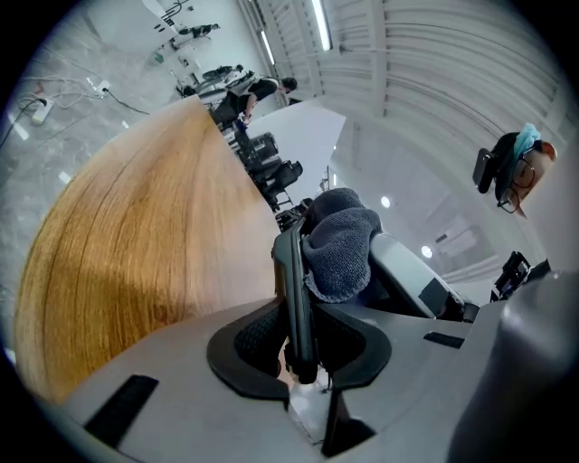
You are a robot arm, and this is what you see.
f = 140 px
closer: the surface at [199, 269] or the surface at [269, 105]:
the surface at [199, 269]
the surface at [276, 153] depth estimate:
3.03 m
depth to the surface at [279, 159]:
3.42 m
